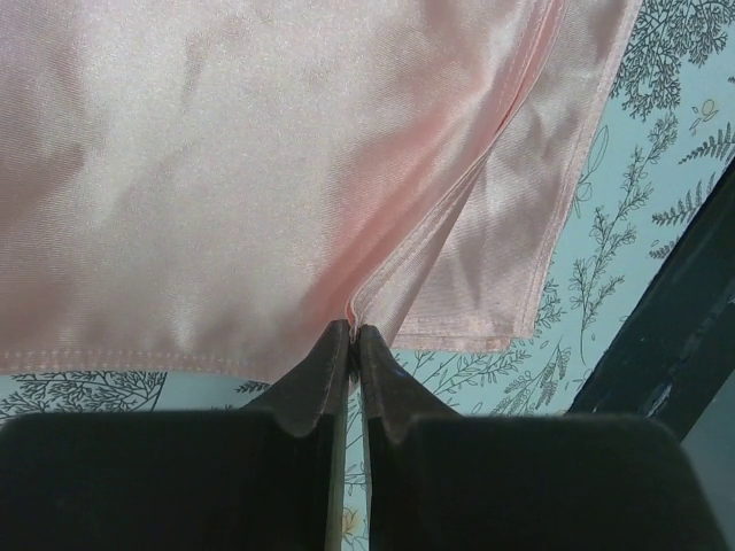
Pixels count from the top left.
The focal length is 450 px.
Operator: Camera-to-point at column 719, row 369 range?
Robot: roughly 29.7 cm
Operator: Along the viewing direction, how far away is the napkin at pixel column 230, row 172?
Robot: roughly 14.3 cm
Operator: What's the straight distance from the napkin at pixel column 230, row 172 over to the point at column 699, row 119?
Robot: roughly 22.3 cm
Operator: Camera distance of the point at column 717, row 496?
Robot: roughly 3.0 cm
